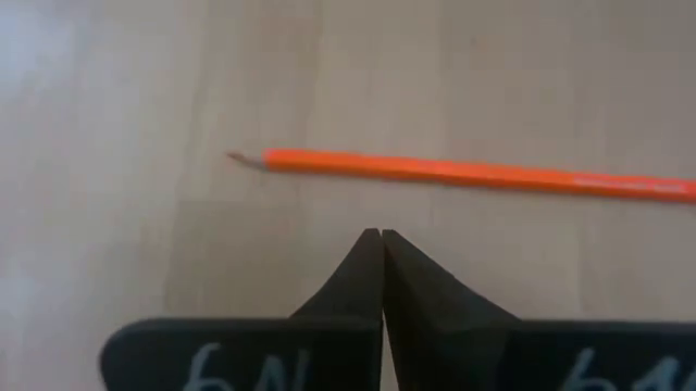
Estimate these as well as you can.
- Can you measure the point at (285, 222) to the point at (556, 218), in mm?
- That's roughly 92 millimetres.
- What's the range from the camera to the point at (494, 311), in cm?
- Roughly 6.2 centimetres.
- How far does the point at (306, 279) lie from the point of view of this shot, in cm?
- Around 12.0 centimetres.
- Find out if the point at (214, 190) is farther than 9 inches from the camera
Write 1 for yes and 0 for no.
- 0
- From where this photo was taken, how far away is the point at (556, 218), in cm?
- Roughly 11.8 centimetres.
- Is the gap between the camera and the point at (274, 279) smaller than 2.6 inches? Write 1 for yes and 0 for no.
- 0
